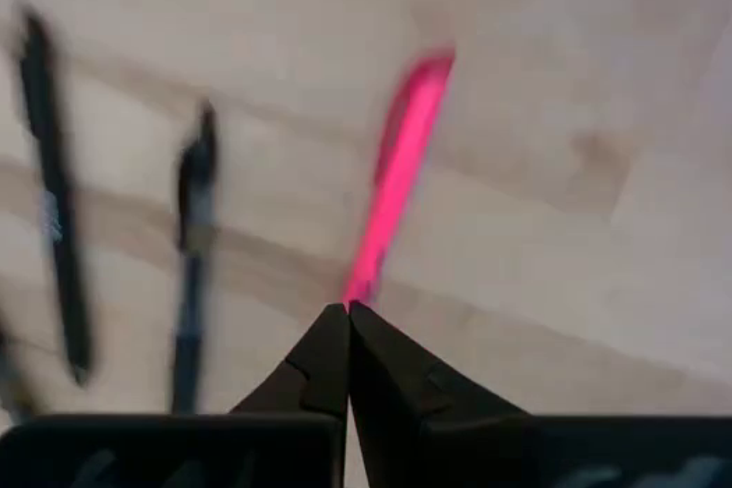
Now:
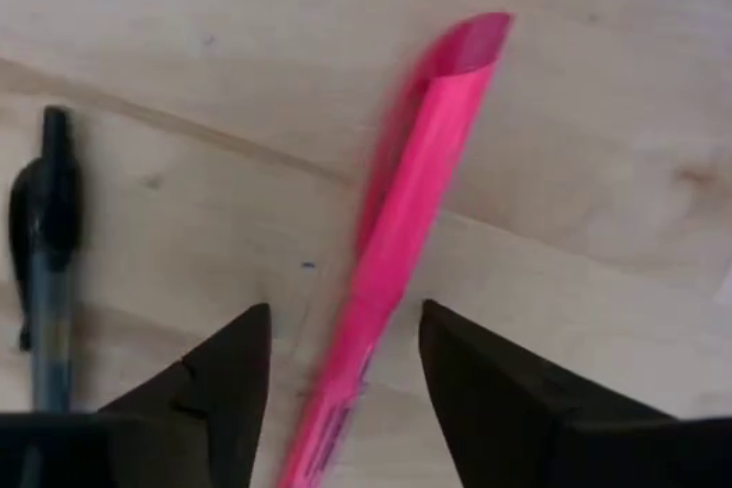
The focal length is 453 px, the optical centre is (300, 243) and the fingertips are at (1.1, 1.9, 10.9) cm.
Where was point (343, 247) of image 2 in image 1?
[366, 183]
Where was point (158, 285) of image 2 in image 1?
[259, 211]
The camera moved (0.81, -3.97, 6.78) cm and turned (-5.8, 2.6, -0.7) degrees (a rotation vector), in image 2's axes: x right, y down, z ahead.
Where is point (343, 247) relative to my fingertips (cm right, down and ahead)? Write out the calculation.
Match in image 1: (366, 183)
Lens distortion: small
With the camera's turn undone = (366, 183) rotated by (5.8, -2.6, 0.7) degrees = (347, 137)
Parallax in y = 137 - 247 = -110 px
Pixels from centre = 137 - 243 = -106 px
Depth = (focal length × move down - pixels from centre × move ahead) / parallax = (453 × (-3.97) - (-106) × 6.78) / (-110) = (-1798.41 - (-718.68)) / (-110) = -1079.73 / (-110) = 9.8 cm
Right of the camera = (x - centre x) × depth / focal length = (343 - 300) × 9.8 / 453 = 0.9 cm
Down from the camera = (y - centre y) × depth / focal length = (247 - 243) × 9.8 / 453 = 0.1 cm
Offset = (right, down, depth) - fingertips = (0.9, 0.1, 9.8) - (1.1, 1.9, 10.9) = (-0.2, -1.8, -1.1) cm
Between the fingers? no
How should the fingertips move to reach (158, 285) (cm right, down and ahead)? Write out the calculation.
Match in image 1: (259, 211)
Lens distortion: small
With the camera's turn undone = (259, 211) rotated by (5.8, -2.6, 0.7) degrees = (238, 163)
Parallax in y = 163 - 285 = -122 px
Pixels from centre = 163 - 243 = -80 px
Depth = (focal length × move down - pixels from centre × move ahead) / parallax = (453 × (-3.97) - (-80) × 6.78) / (-122) = (-1798.41 - (-542.4)) / (-122) = -1256.01 / (-122) = 10.3 cm
Right of the camera = (x - centre x) × depth / focal length = (158 - 300) × 10.3 / 453 = -3.2 cm
Down from the camera = (y - centre y) × depth / focal length = (285 - 243) × 10.3 / 453 = 1.0 cm
Offset = (right, down, depth) - fingertips = (-3.2, 1.0, 10.3) - (1.1, 1.9, 10.9) = (-4.3, -0.9, -0.6) cm
Between the fingers? maybe
